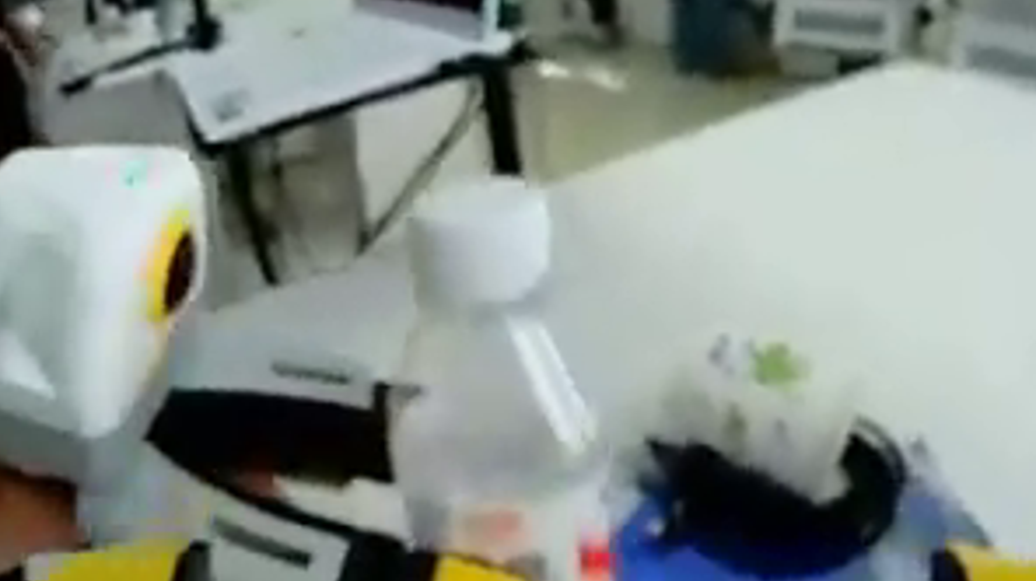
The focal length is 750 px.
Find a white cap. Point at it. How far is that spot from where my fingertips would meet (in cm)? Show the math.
Where the fingertips would meet: pixel (621, 530), depth ≈ 12.8 cm
White cap: pixel (481, 232), depth ≈ 15.4 cm
Ahead = object depth - fingertip depth = 15.4 - 12.8 = 2.6 cm
Right of the fingertips ≈ -2.7 cm
Down from the fingertips ≈ -5.4 cm
Total distance = √(ahead² + right² + down²) = √(2.6² + (-2.7)² + (-5.4)²) = 6.6 cm
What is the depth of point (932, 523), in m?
0.276
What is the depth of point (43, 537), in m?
0.136
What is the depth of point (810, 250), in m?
0.545
